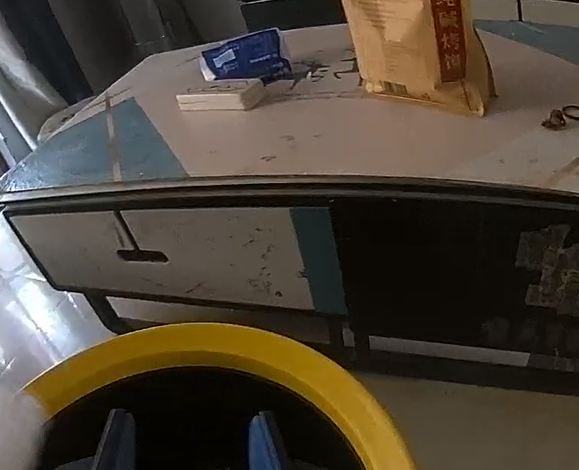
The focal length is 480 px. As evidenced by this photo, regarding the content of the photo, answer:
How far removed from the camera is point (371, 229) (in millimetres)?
592

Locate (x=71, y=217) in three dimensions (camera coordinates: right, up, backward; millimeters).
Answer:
(-374, 38, -779)

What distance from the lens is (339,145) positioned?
24.60 inches

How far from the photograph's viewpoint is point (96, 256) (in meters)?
0.84

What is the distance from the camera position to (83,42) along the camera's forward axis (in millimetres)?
1948

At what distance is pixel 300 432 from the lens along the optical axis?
269 millimetres

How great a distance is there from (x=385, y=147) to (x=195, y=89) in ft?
1.33

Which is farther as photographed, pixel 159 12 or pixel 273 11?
pixel 159 12

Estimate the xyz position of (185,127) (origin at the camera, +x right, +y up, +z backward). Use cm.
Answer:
(-16.9, 18.4, -79.3)

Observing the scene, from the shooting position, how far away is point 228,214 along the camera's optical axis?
26.29 inches

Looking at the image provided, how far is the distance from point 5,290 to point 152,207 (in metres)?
1.01

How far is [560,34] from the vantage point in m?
0.86

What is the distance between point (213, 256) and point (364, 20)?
424mm

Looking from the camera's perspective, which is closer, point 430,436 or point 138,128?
point 430,436

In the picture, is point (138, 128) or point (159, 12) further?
point (159, 12)

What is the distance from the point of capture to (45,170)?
0.82 meters

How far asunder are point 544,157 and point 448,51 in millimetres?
180

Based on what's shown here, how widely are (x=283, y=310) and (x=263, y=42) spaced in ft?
1.66

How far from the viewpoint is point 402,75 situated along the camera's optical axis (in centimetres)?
64.9

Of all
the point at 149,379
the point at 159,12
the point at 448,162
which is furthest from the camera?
the point at 159,12

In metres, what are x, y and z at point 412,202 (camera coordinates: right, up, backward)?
(0.142, 0.040, -0.546)

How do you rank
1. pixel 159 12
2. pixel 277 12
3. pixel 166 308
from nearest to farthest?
pixel 166 308 < pixel 277 12 < pixel 159 12

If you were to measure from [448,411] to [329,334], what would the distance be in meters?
0.25
